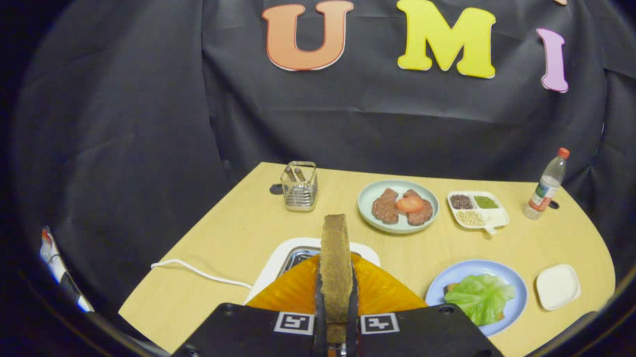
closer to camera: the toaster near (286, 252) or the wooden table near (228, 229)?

the toaster

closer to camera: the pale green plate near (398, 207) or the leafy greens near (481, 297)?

the leafy greens

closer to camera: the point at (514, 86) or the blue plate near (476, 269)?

the blue plate near (476, 269)

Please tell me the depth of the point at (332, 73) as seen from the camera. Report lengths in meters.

roughly 0.674m

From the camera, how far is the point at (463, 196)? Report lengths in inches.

roughly 20.9in

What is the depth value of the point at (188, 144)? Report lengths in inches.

roughly 29.1in

